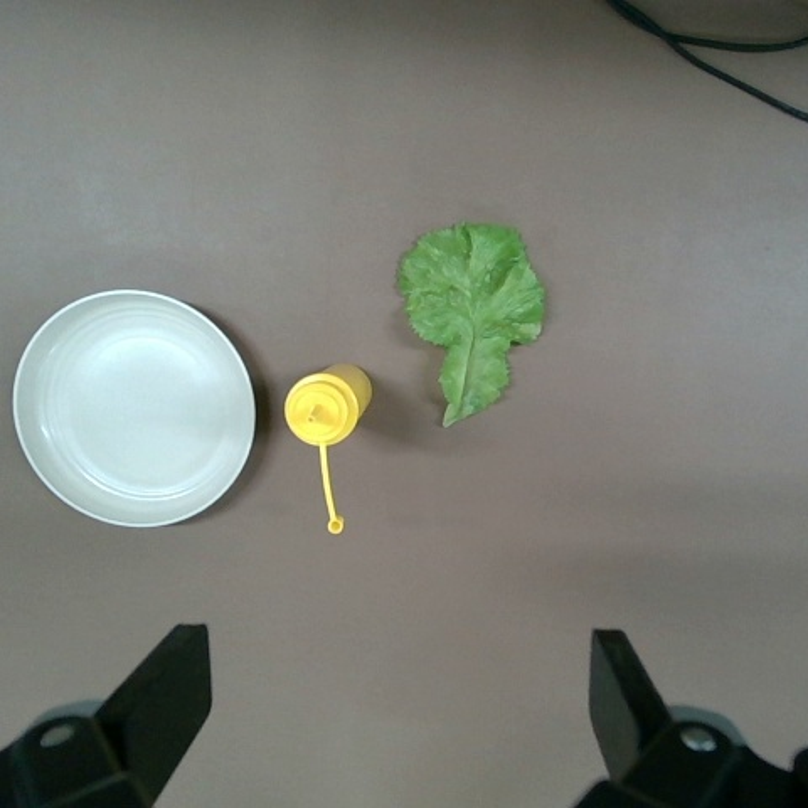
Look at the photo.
For a student exercise: find the displacement, in the gripper frame, from the fingertips to the green lettuce leaf. Answer in millimetres.
right by 33 mm, up by 109 mm, forward by 389 mm
Quick one: fingertip distance to the yellow squeeze bottle in millimetres?
262 mm
